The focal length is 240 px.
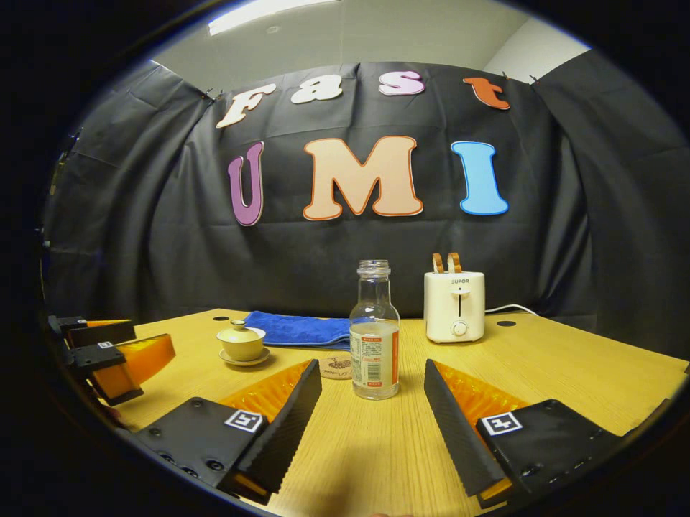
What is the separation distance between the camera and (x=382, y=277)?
0.882 ft

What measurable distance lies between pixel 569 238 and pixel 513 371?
64.1cm

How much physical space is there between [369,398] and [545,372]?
0.283 m

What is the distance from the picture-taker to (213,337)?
18.97 inches

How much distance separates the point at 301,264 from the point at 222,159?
0.667 m

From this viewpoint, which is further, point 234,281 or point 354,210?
point 234,281

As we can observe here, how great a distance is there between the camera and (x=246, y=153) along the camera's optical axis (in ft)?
2.539

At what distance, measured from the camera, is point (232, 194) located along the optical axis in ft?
2.615

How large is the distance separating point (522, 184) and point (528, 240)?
0.748ft

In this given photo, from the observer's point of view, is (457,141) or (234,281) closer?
(457,141)

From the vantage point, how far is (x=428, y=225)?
654mm

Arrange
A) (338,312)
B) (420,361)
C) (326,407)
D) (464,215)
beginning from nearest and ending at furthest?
1. (326,407)
2. (420,361)
3. (464,215)
4. (338,312)

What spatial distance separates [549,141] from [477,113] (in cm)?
33.1

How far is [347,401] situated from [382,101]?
3.413ft

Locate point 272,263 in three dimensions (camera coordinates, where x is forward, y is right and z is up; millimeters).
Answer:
(765, -253, -17)

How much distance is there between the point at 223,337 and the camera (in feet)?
1.099

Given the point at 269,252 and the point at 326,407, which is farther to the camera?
the point at 269,252

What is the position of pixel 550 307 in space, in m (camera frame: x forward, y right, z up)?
(0.553, 0.721, -0.199)

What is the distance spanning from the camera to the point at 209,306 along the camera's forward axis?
0.827 m

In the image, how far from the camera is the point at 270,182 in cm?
76.9

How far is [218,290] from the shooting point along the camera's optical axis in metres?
0.816

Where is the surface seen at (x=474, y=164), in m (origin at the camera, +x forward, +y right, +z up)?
(0.621, 0.421, 0.366)

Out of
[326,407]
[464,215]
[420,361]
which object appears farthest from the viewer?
[464,215]
